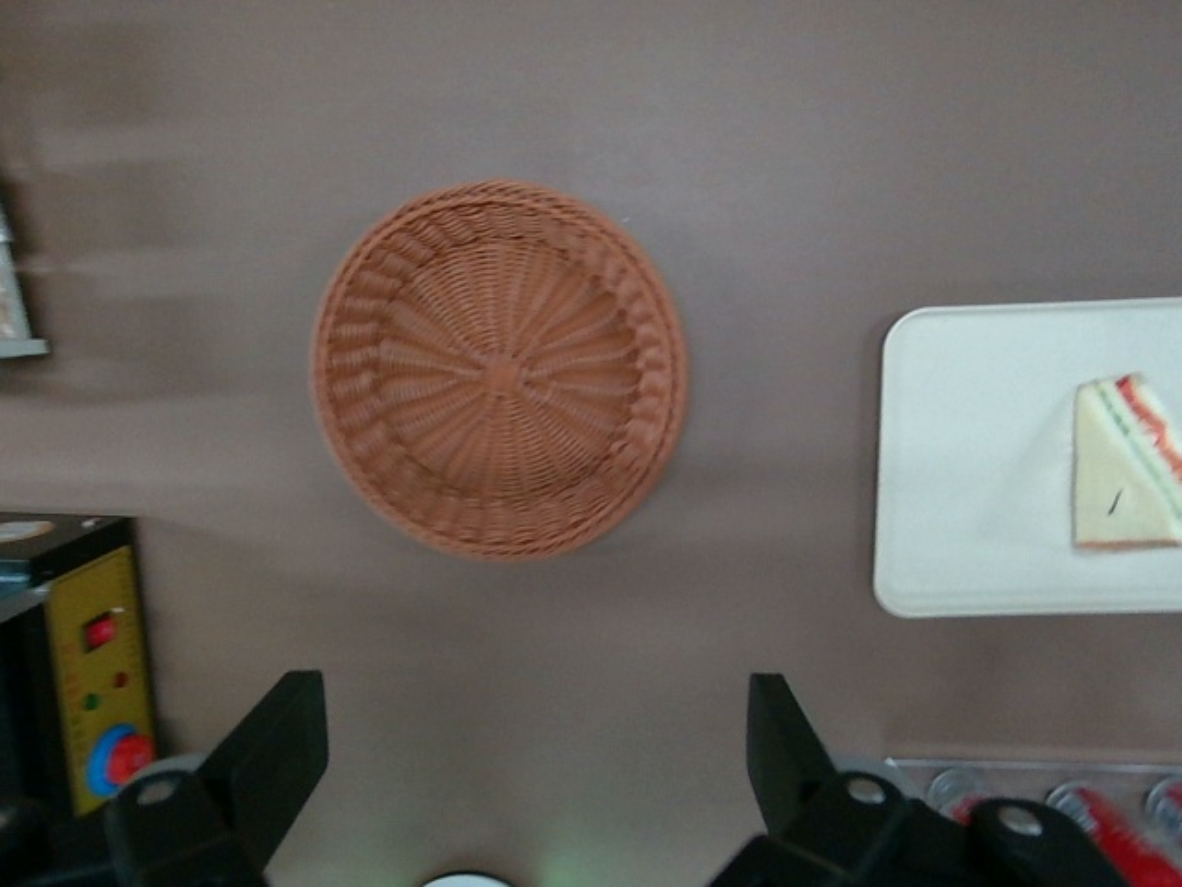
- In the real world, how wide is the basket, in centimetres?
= 29.1
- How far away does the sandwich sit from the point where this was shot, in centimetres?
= 59.8
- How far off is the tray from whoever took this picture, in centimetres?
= 60.3
